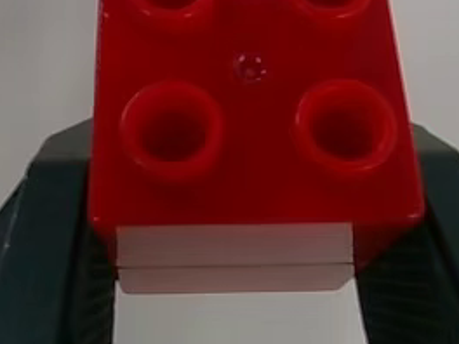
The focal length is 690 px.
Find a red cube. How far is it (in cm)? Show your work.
Location: (252, 165)
Edge pixels: (95, 120), (408, 116)
Size in the image = √((408 - 95)² + (120 - 116)²) = 313 px
Actual size ≈ 3.3 cm
Depth = focal length · actual size / size in the image = 690 · 3.3 / 313 = 7.3 cm
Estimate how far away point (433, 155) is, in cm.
7.8
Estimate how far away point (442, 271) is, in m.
0.064
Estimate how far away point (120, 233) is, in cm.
6.8
